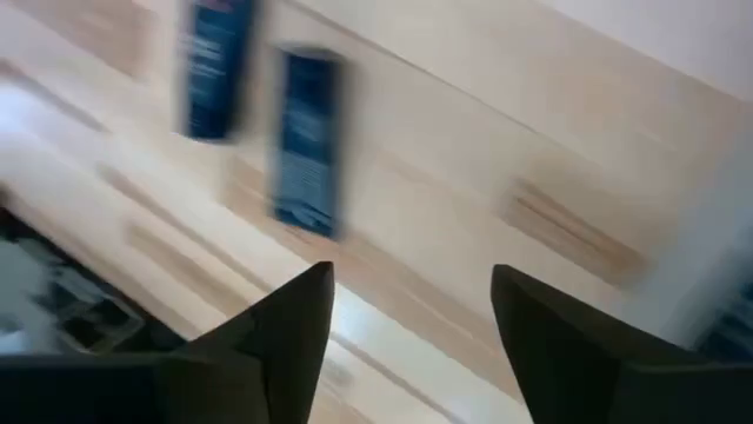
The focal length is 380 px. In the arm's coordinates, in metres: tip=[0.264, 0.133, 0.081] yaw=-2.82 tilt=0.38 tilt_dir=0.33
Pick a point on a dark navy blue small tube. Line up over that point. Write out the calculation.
Dark navy blue small tube: at (220, 33)
Spot straight below the gripper: (468, 189)
Gap right in the image ≈ -0.125 m
Gap up in the image ≈ 0.073 m
Image right, in the arm's axes = (cos(yaw), sin(yaw)) = (cos(-2.82), sin(-2.82)) = (-0.949, -0.316)
Image up, in the arm's axes = (-sin(yaw), cos(yaw)) = (0.316, -0.949)
Move = gap right × image right + gap up × image up = -0.125 × (-0.949, -0.316) + 0.073 × (0.316, -0.949) = (0.142, -0.030) m
New position = tip + move = (0.264, 0.133) + (0.142, -0.030) = (0.406, 0.103) m
Distance to move = √(0.142² + (-0.030)²) = 0.145 m
Lined up to begin with (within 0.02 m)? 0.145 ≥ 0.02, so no
